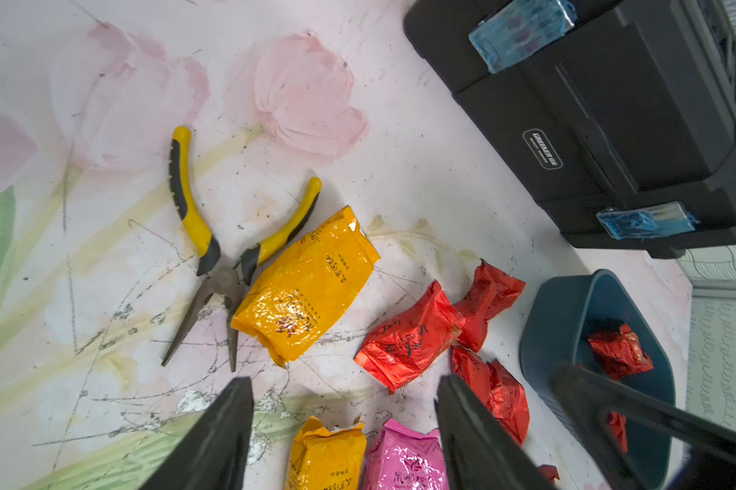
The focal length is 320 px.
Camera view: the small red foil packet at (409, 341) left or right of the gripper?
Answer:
Should be right.
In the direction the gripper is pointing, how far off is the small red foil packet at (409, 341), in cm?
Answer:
The small red foil packet at (409, 341) is 12.9 centimetres ahead.
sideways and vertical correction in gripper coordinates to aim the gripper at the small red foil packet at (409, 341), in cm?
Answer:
To line the gripper up with the small red foil packet at (409, 341) in its own frame, it should move 5.4 centimetres right and 11.9 centimetres down.
